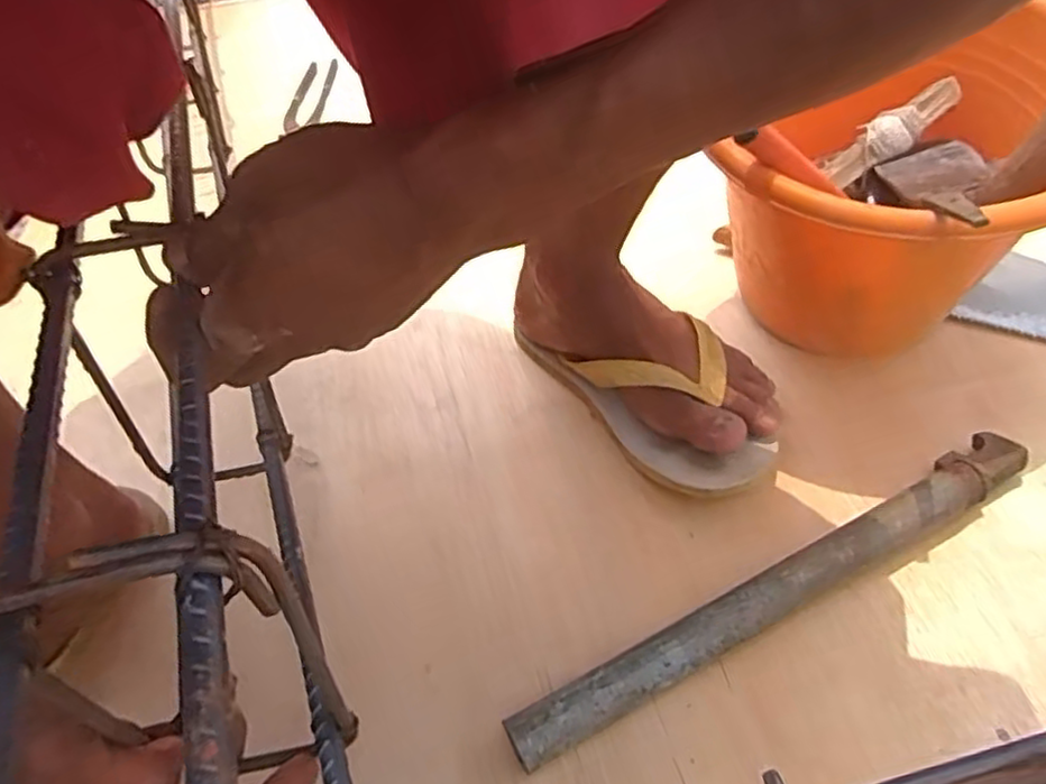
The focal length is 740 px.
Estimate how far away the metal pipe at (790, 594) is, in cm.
39.7
